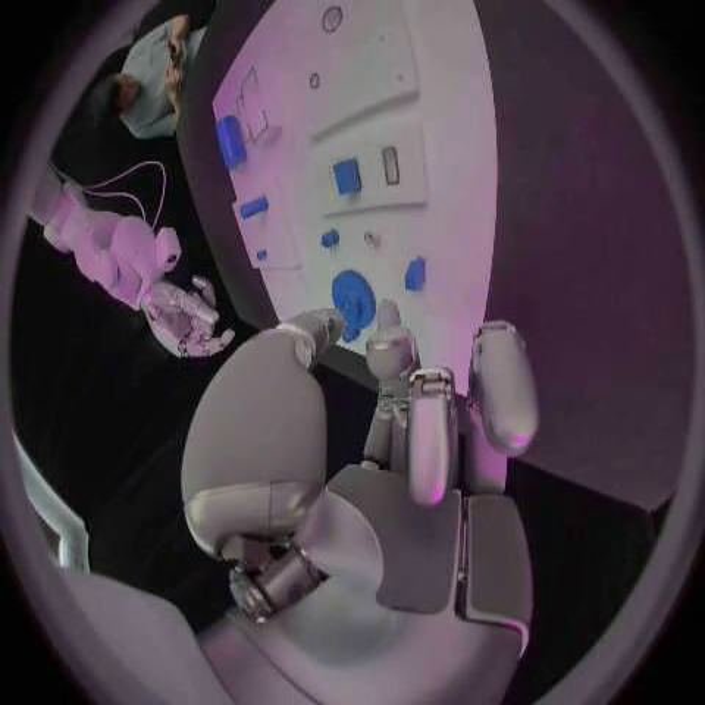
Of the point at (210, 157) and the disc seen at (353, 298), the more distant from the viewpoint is the point at (210, 157).
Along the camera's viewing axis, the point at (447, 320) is 18.2 centimetres out.
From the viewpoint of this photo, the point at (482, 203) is 11.0 centimetres away.
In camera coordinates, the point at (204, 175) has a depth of 29.5 centimetres.
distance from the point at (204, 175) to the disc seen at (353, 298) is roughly 42.3 centimetres
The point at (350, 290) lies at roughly 21.9 centimetres from the camera.
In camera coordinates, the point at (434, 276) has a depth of 16.7 centimetres.
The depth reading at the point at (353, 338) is 26.2 centimetres.
